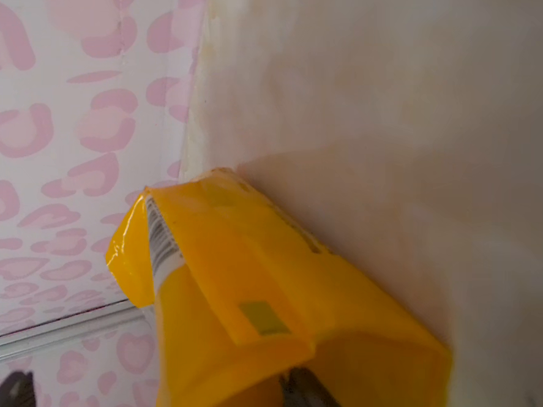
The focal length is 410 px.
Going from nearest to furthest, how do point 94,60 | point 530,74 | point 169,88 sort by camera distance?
point 530,74, point 94,60, point 169,88

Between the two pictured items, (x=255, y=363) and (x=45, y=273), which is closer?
(x=255, y=363)

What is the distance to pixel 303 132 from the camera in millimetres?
146

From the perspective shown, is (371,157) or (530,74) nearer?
(530,74)

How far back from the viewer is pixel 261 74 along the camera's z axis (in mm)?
163

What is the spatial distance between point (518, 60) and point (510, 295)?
0.137 feet

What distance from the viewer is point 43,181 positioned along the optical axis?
13.07 inches

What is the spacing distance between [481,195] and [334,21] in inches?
2.17

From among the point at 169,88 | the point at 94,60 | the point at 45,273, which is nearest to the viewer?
the point at 94,60

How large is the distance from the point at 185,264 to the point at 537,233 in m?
0.071

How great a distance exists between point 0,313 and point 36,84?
0.493 meters

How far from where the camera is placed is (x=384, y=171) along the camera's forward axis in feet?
0.384

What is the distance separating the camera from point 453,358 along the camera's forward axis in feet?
0.375

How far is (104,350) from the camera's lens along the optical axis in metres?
0.740

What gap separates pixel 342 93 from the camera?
4.85 inches

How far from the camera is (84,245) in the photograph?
0.478 meters

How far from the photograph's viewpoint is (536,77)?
0.262 feet

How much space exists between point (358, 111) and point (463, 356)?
0.059 meters

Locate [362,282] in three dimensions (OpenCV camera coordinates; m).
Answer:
(0.022, 0.019, 0.123)

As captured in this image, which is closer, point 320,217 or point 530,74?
point 530,74

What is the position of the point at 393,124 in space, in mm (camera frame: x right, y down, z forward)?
(28, -18, 110)

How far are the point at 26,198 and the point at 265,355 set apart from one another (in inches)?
13.45

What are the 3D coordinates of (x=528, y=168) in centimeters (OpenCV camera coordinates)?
(4.2, -0.6, 8.6)
